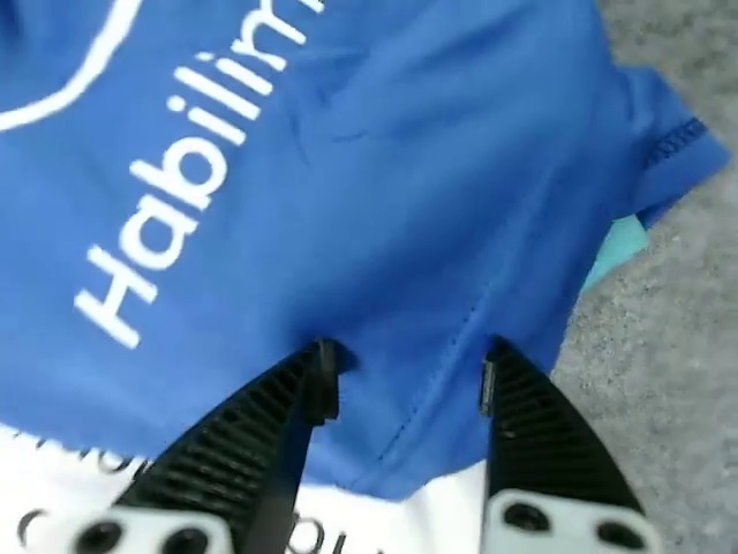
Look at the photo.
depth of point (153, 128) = 4.5 in
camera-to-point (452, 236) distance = 4.7 in
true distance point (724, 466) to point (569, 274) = 5.5 in
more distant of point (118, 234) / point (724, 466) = point (724, 466)
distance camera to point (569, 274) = 5.0 in
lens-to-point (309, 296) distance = 4.6 in
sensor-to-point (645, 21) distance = 6.2 in
